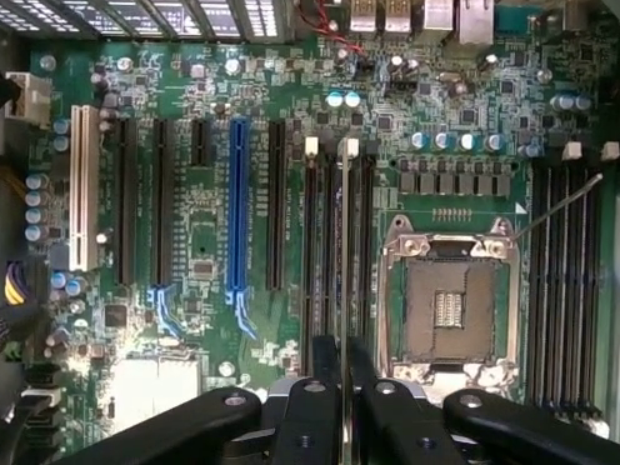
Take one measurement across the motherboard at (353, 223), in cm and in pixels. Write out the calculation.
Real span ≈ 32.0 cm
Edges: (29, 249), (612, 203)
Span in pixels = √((612 - 29)² + (249 - 203)²) = 585 px
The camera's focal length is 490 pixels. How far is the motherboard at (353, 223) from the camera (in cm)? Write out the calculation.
Depth = focal length · real span / span in pixels = 490 · 32.0 / 585 = 26.8 cm
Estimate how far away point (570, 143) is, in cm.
25.0
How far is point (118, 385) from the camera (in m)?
0.265
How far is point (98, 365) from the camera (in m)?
0.269
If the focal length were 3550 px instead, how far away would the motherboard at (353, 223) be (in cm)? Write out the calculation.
Depth = focal length · real span / span in pixels = 3550 · 32.0 / 585 = 194.2 cm
